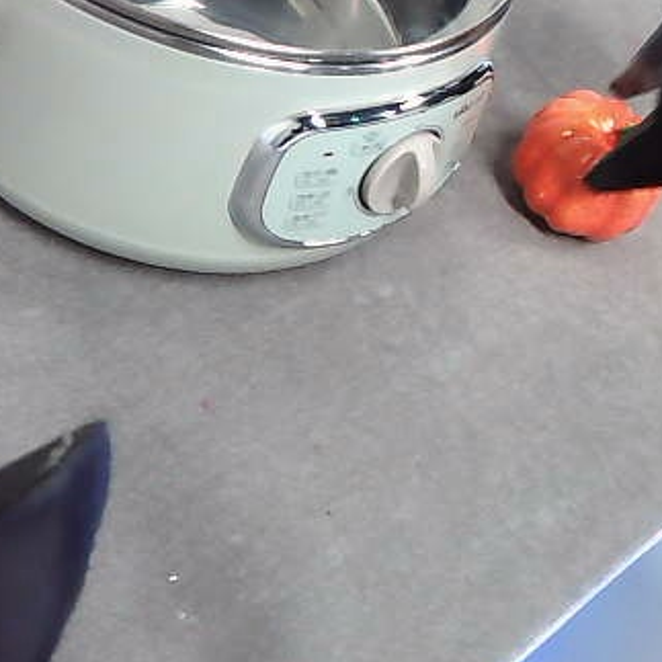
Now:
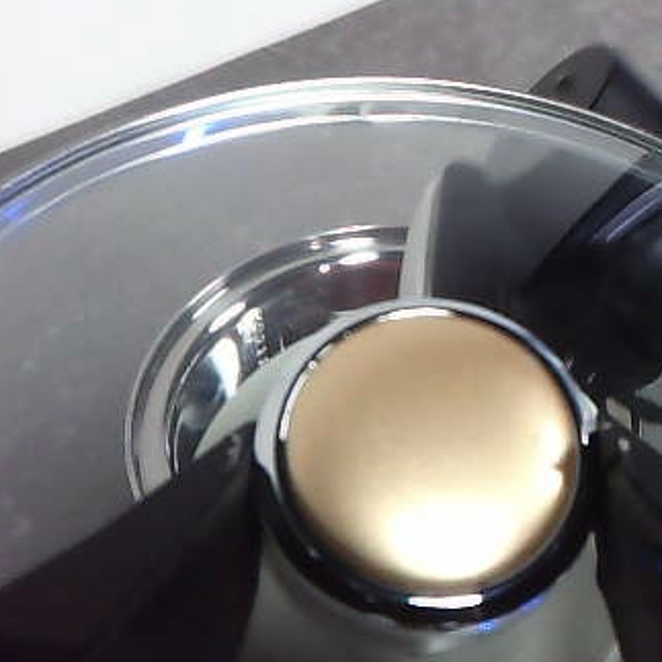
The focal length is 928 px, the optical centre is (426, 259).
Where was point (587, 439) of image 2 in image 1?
moved
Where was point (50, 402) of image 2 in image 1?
out of view
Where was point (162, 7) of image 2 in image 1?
out of view
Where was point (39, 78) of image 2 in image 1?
out of view
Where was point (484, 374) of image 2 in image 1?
out of view
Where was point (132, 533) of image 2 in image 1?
on the gripper
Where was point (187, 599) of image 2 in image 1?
on the gripper
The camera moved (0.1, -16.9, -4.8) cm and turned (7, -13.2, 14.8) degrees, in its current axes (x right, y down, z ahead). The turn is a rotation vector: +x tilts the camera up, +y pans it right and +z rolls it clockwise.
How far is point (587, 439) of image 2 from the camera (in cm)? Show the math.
Same point in image 1: it moved, so can't triangulate
Depth ≈ 12.0 cm
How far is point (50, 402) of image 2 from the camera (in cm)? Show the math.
Same point in image 1: out of view, so can't triangulate
Depth ≈ 20.3 cm
